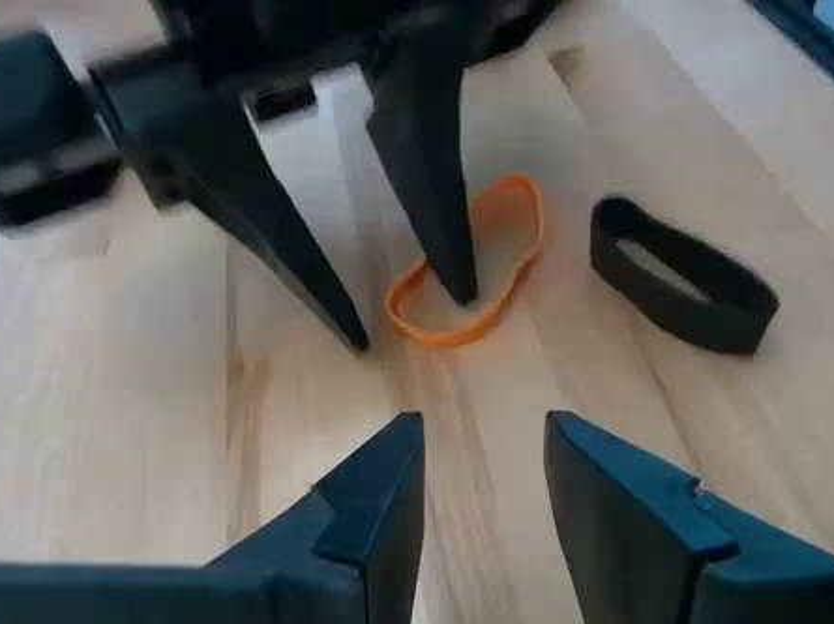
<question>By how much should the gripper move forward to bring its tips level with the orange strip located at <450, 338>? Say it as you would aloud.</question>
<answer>Three inches</answer>
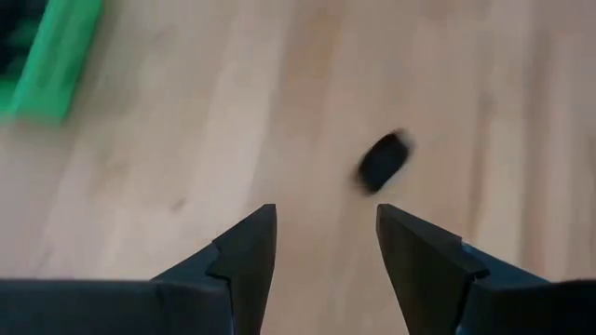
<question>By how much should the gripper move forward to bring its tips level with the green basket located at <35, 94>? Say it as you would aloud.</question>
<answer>Four inches</answer>
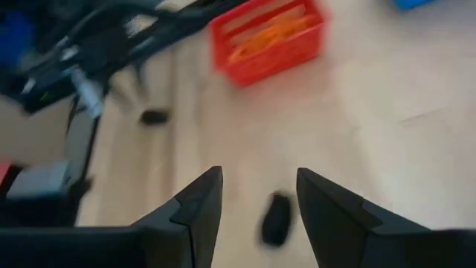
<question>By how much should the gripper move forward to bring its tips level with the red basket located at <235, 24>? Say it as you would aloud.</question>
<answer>Thirteen inches</answer>
